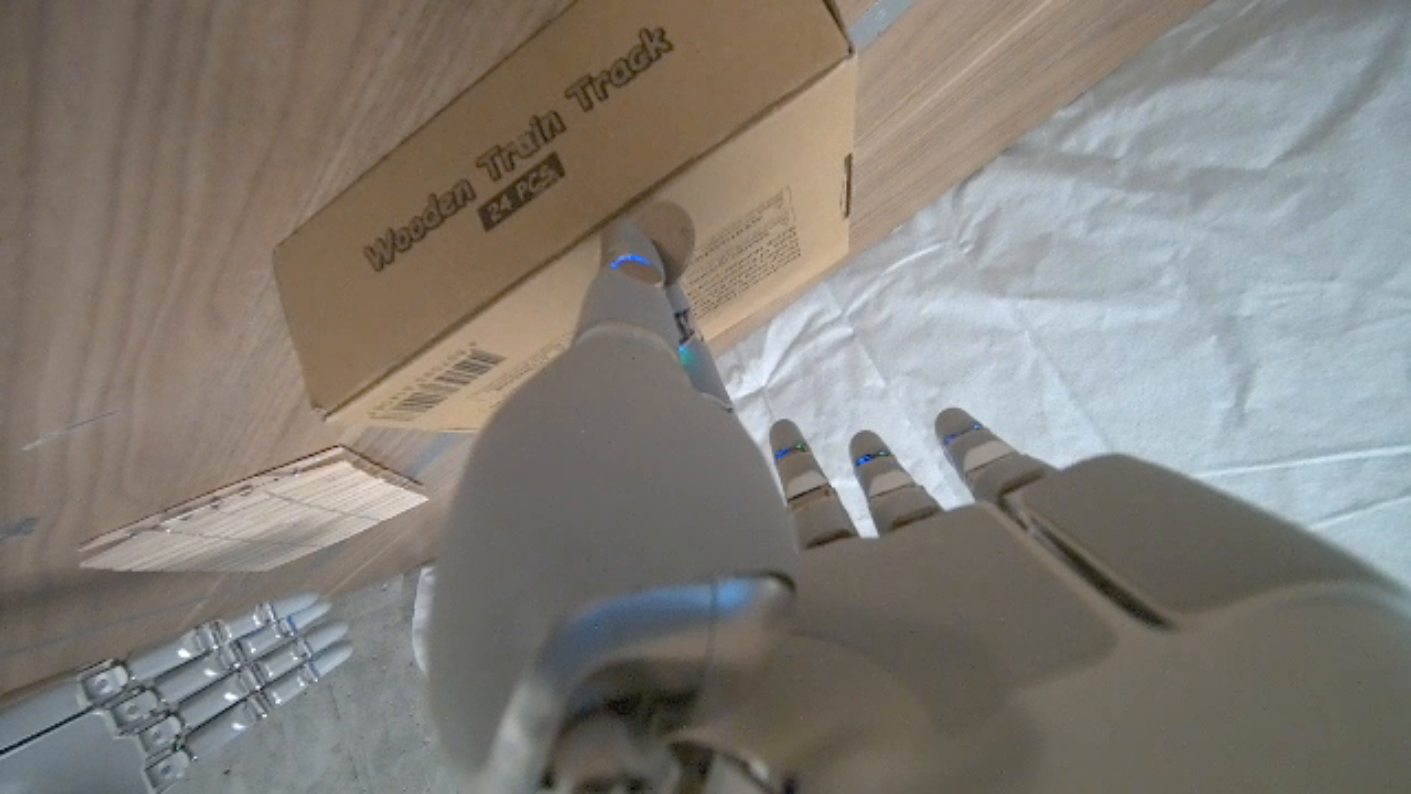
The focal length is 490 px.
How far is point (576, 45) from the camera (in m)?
0.152
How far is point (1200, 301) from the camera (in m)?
0.354
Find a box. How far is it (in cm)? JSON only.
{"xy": [673, 100], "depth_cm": 14.4}
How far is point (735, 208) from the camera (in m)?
0.170
